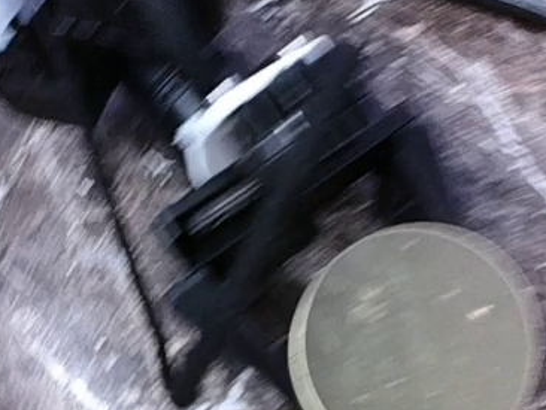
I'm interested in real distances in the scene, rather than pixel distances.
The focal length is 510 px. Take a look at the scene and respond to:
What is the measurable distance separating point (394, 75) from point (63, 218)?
21.4 cm

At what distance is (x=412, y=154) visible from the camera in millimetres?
197

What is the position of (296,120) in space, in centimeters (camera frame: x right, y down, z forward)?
(0.5, -2.0, 12.0)

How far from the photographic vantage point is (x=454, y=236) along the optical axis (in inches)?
6.66

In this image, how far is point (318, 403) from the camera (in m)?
0.151

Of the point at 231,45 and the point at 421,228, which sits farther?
the point at 231,45

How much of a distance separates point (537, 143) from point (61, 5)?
0.256 m

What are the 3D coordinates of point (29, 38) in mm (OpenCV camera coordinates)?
(-112, -78, 210)

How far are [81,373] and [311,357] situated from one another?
137mm

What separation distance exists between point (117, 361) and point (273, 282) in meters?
0.087

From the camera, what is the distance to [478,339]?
0.510ft

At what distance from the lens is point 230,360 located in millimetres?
230

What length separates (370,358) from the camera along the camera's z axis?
158 mm

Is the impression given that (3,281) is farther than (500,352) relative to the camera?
Yes

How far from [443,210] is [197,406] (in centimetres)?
13.8

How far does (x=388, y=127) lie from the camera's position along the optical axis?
0.659 feet

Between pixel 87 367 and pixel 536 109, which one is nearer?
pixel 87 367

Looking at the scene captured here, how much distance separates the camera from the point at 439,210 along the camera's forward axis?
19.2 cm

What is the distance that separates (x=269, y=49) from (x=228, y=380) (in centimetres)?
20.5

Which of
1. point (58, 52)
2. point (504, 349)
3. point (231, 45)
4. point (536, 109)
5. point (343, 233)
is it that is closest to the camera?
point (504, 349)

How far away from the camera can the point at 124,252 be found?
0.263 m

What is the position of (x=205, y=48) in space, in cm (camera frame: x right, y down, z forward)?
(-2.7, -6.4, 20.1)

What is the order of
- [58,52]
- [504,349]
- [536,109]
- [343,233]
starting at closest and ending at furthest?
[504,349] < [58,52] < [343,233] < [536,109]
